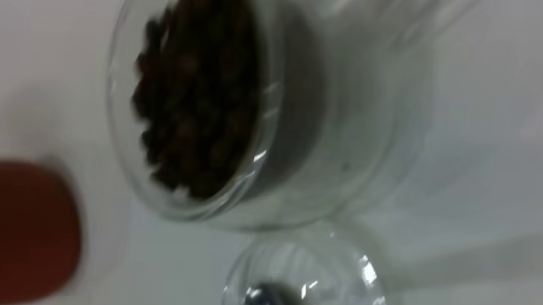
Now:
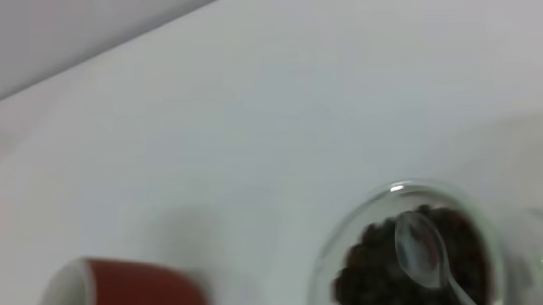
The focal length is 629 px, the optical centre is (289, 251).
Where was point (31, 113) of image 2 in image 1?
out of view
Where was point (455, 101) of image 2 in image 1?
out of view
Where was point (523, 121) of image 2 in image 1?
out of view
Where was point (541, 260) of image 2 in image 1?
[351, 22]
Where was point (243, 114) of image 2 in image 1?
out of view
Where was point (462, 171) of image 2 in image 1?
out of view
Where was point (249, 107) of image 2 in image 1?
out of view
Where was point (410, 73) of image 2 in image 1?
out of view
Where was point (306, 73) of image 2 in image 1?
out of view
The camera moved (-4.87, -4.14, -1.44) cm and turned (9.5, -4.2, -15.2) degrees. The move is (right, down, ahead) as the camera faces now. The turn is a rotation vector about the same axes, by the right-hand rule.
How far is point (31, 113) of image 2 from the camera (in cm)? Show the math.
In image 1: out of view, so can't triangulate
Estimated depth ~ 74.7 cm
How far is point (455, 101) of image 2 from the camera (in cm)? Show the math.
In image 1: out of view, so can't triangulate
Estimated depth ~ 32.9 cm
